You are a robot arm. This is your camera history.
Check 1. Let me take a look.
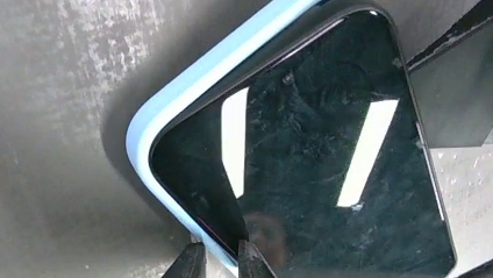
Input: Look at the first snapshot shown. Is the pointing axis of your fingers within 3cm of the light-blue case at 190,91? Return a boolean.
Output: False
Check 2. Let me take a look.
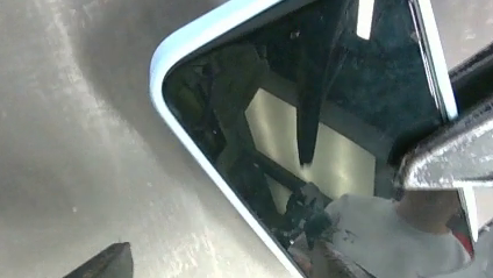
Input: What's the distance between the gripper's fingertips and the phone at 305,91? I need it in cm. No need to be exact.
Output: About 6cm
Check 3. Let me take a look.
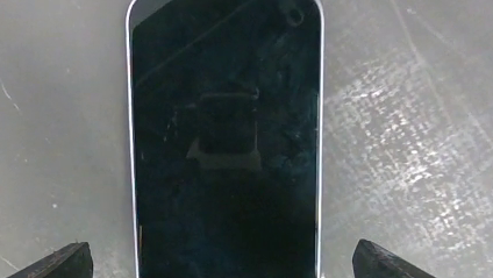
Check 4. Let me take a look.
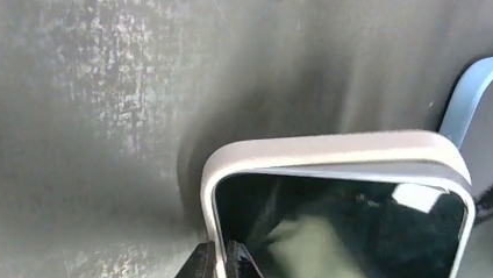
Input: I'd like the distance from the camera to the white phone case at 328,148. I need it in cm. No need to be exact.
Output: About 12cm
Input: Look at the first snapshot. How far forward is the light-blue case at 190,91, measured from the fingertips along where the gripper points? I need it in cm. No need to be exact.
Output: About 1cm
